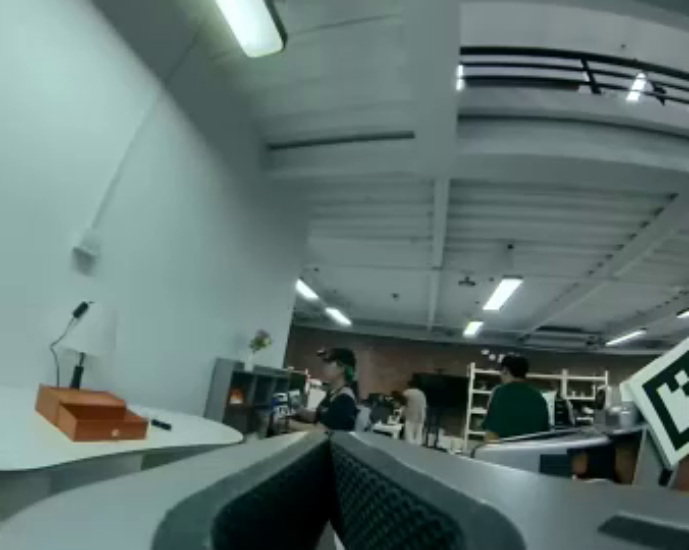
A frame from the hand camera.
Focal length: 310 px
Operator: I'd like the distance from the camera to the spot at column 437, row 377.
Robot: It's about 190.4 inches away.
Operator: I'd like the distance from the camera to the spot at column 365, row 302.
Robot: It's about 210.6 inches away.
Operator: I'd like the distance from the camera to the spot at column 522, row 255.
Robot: It's about 128.6 inches away.
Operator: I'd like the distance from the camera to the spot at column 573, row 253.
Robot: It's about 118.8 inches away.
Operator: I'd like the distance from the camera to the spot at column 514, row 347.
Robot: It's about 186.0 inches away.
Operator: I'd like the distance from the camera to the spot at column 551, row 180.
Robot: It's about 68.3 inches away.
